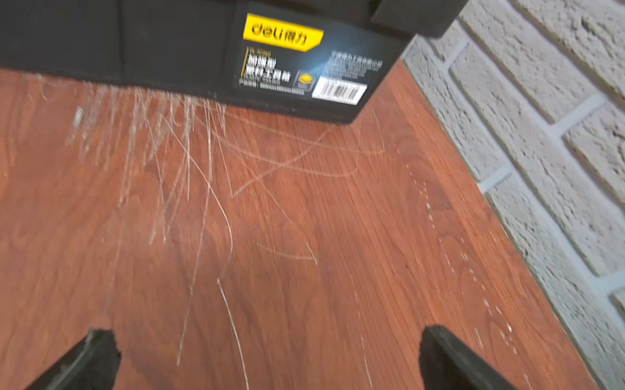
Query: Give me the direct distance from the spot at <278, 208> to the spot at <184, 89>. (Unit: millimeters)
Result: 108 millimeters
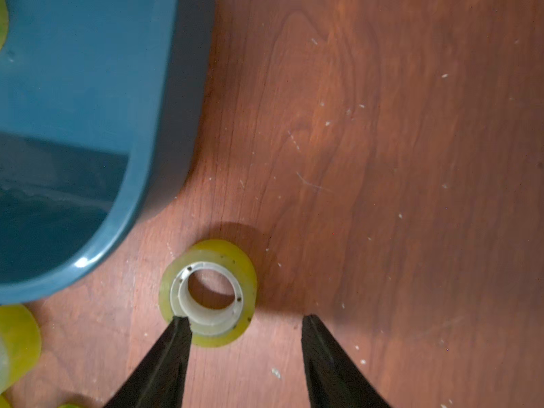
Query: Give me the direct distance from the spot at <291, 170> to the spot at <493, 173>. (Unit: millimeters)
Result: 94 millimeters
